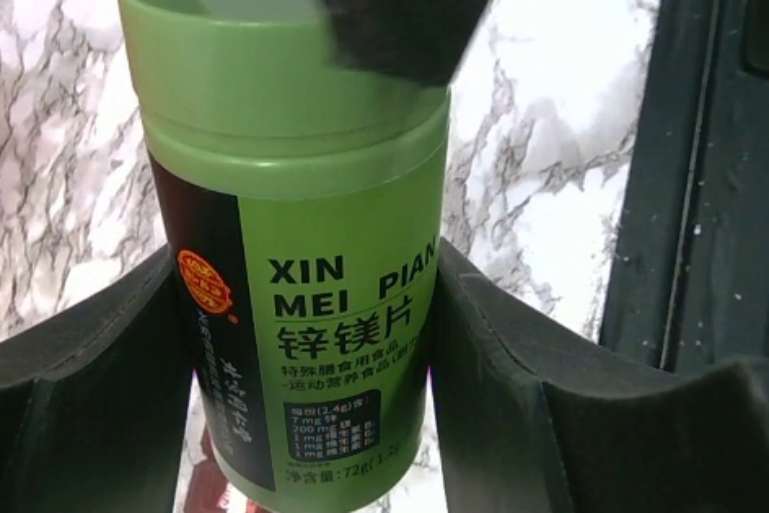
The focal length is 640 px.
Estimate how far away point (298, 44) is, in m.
0.07
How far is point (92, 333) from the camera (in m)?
0.09
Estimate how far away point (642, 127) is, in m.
0.35
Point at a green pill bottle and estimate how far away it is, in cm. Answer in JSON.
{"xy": [289, 212], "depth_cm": 8.8}
